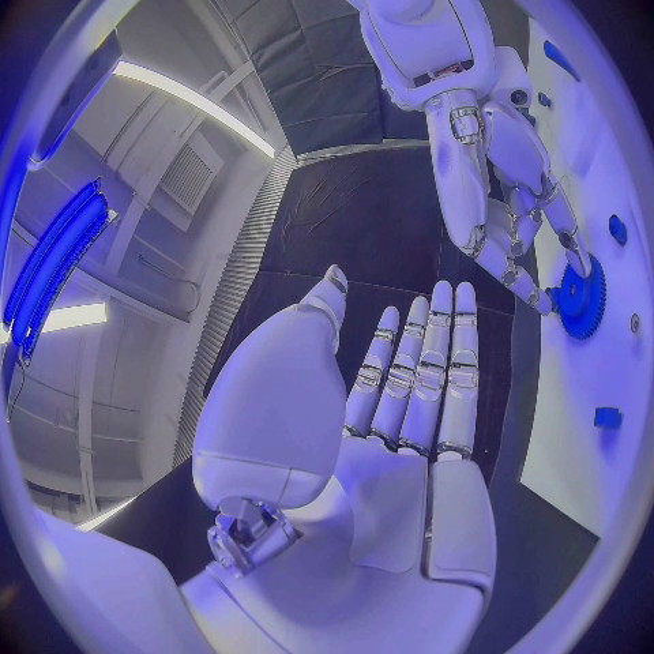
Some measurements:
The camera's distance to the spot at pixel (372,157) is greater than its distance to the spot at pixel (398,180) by 142 millimetres.
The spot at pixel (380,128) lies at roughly 955 millimetres from the camera.
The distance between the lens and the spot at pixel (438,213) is 709 millimetres.
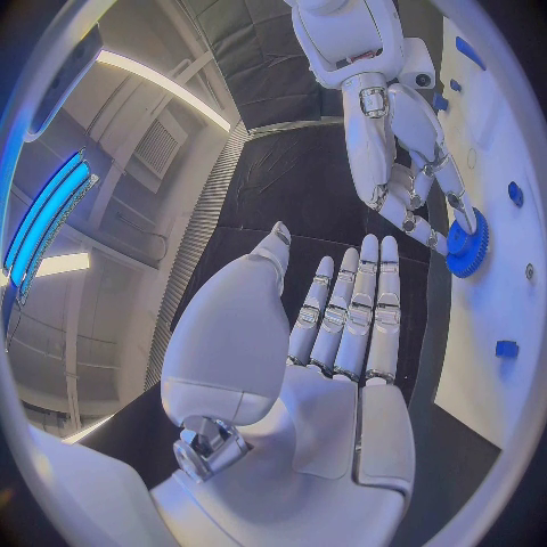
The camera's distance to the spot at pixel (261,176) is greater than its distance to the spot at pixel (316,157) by 158 millimetres.
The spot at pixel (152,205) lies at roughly 1297 millimetres from the camera.
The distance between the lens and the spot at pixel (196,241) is 1179 millimetres.
